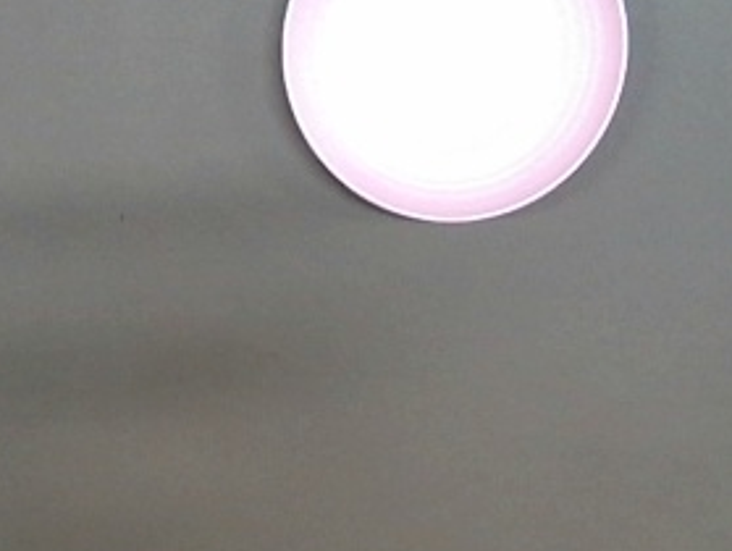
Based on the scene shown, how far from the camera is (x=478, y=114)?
0.602 m

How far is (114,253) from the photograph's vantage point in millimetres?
627

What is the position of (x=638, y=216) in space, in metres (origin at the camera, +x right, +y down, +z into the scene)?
(0.165, -0.036, 0.626)

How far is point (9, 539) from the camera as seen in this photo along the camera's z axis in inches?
26.37

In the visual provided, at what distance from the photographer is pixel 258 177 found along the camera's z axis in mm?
618

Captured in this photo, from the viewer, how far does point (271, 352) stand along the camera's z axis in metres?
0.643

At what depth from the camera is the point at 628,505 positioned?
66.9 centimetres

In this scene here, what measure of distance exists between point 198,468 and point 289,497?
63 mm

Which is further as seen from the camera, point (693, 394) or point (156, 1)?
point (693, 394)

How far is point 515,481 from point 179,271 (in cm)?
25.4

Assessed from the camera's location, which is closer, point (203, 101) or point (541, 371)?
point (203, 101)

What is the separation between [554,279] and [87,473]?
1.069 ft

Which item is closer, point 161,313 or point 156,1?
point 156,1

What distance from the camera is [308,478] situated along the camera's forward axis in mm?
662

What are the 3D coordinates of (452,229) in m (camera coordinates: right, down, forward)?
(0.052, -0.028, 0.626)

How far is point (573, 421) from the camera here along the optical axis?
2.149 ft

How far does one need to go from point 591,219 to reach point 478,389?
0.128m

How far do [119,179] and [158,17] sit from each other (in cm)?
10.2

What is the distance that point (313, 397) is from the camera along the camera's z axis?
65.0cm

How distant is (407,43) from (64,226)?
0.239 meters

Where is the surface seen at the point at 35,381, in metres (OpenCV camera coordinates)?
(-0.213, 0.069, 0.646)
